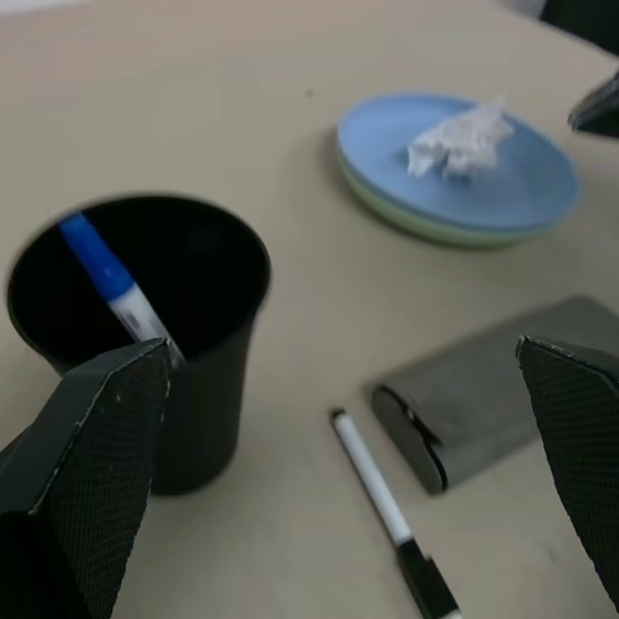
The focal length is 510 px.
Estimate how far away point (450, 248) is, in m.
0.345
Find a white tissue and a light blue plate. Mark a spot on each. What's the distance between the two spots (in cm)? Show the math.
White tissue: pixel (461, 145), depth: about 36.2 cm
Light blue plate: pixel (521, 196), depth: about 37.2 cm
Gap across the image: about 5.9 cm
Depth gap = 37.2 - 36.2 = 1.0 cm
Distance = sqrt(gap across the image^2 + depth gap^2) = sqrt(5.9^2 + 1.0^2) = 6.0 cm
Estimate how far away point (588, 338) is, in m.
0.271
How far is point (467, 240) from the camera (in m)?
0.331
